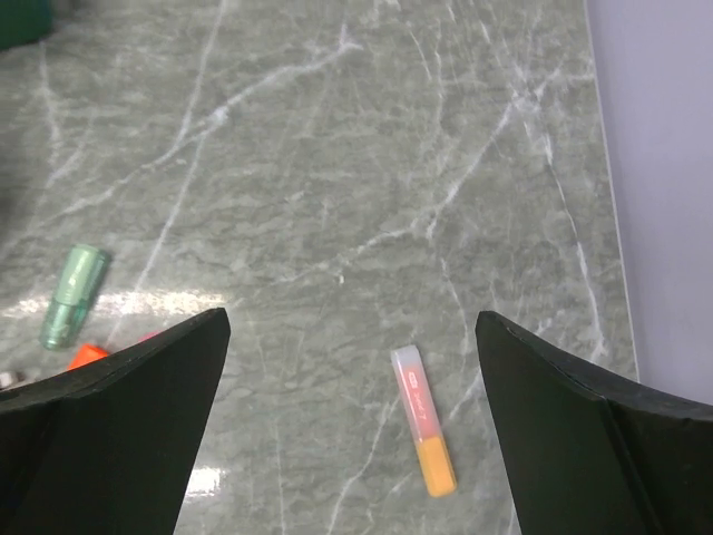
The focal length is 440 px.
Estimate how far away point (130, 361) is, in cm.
9.5
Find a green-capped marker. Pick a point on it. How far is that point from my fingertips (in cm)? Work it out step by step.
Where the fingertips would meet: at (348, 319), depth ≈ 14.9 cm
Green-capped marker: at (85, 266), depth ≈ 34.6 cm
Ahead = object depth − fingertip depth = 34.6 − 14.9 = 19.7 cm
Right of the fingertips ≈ -21.7 cm
Down from the fingertips ≈ -1.7 cm
Distance = √(ahead² + right² + down²) = √(19.7² + (-21.7)² + (-1.7)²) = 29.4 cm
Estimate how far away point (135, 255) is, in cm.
36.5
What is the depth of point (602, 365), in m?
0.384
